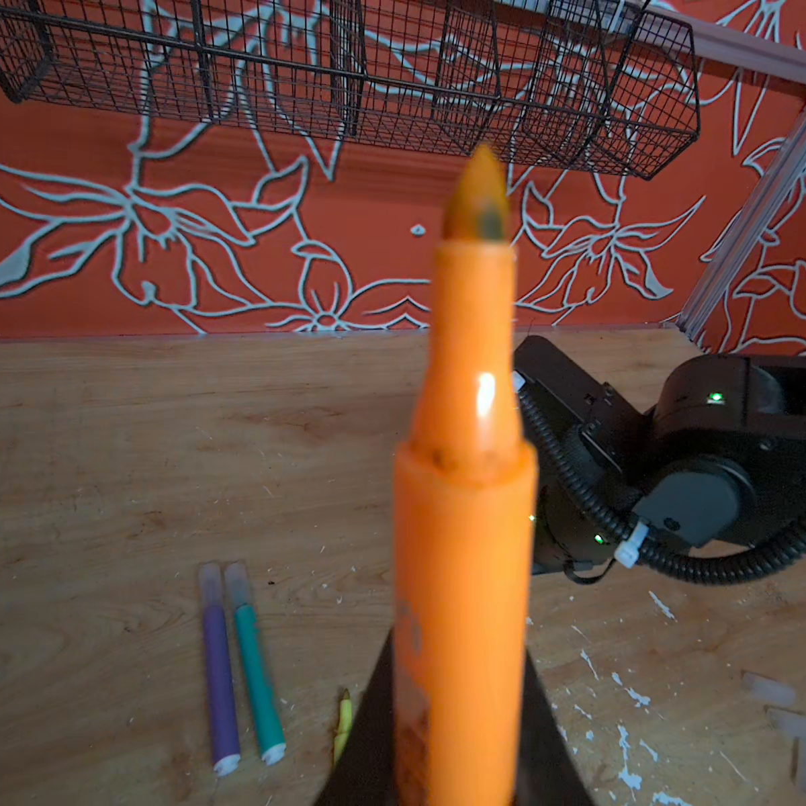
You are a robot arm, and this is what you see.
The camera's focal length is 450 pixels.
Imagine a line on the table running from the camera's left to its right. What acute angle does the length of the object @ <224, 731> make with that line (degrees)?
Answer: Roughly 69 deg
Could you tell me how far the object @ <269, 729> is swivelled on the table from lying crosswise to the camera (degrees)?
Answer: Roughly 65 deg
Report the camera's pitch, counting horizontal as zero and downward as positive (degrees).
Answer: Roughly 43 deg
